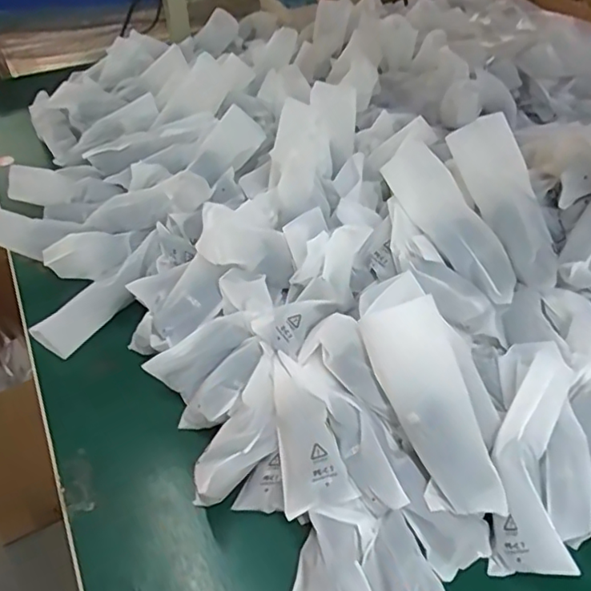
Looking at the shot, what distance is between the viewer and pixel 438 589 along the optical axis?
1.150 feet

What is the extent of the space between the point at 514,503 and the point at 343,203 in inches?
11.34

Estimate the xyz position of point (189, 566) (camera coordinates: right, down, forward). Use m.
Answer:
(-0.074, 0.189, 0.391)

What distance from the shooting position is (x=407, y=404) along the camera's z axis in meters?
0.392

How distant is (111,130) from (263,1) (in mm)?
490

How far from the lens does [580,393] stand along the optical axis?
0.426 metres

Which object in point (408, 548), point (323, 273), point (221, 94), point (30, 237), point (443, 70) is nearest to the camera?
point (408, 548)

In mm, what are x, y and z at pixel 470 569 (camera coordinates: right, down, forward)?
(122, 191, 390)

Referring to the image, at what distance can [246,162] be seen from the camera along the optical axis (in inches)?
23.68

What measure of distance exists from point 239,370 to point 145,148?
0.304m

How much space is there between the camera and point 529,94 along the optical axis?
746 mm

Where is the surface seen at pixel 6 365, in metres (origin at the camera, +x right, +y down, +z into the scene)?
(-0.596, 0.144, 1.153)

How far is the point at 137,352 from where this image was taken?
1.713 feet

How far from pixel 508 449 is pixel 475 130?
26.1 cm

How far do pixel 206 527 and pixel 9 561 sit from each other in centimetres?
96.7

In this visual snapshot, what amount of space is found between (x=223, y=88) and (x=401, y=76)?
25.4 centimetres

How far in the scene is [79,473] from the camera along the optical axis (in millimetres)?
435

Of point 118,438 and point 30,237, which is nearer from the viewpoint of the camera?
point 118,438

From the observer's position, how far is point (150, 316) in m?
0.507

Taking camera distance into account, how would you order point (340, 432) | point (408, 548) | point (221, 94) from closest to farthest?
point (408, 548) → point (340, 432) → point (221, 94)

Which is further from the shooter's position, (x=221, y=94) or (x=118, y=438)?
(x=221, y=94)

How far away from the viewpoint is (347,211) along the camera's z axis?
52.4cm

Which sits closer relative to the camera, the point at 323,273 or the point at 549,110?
the point at 323,273
